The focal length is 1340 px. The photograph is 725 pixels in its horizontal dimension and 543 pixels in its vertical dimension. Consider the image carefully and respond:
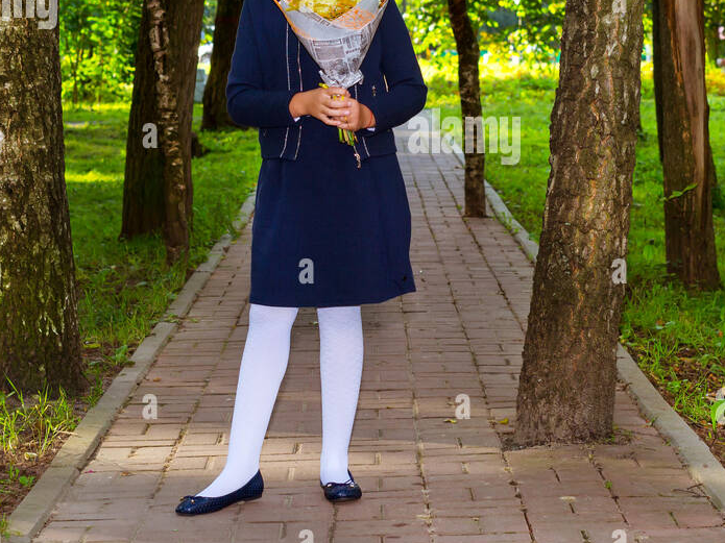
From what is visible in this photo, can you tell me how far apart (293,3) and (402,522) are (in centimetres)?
186

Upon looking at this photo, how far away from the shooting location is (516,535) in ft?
15.1

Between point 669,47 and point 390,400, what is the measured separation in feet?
10.9

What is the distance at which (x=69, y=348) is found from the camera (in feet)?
21.9

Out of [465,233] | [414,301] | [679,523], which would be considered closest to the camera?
[679,523]

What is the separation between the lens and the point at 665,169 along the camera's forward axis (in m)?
8.60

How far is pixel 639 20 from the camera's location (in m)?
5.47

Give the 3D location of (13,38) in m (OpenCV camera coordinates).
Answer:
(-1.60, -1.07, 6.22)

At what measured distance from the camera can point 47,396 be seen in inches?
255

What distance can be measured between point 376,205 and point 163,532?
4.45 feet

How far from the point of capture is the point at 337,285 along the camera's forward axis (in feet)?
15.5

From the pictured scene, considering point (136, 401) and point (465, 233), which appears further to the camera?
point (465, 233)

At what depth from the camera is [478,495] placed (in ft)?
16.6

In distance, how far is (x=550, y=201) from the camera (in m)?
5.60

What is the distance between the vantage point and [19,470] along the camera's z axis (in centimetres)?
554

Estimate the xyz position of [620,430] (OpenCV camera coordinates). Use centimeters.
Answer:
(114, 71, 590)

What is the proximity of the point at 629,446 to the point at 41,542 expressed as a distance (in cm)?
242

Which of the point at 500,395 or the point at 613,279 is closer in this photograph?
the point at 613,279

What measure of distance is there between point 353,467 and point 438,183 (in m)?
10.5

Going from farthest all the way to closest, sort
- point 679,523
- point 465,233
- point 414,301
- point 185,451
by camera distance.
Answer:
point 465,233
point 414,301
point 185,451
point 679,523

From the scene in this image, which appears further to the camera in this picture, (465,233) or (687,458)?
(465,233)

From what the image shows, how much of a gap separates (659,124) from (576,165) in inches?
159

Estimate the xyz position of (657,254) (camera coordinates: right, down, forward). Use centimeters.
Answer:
(231, -13, 1035)
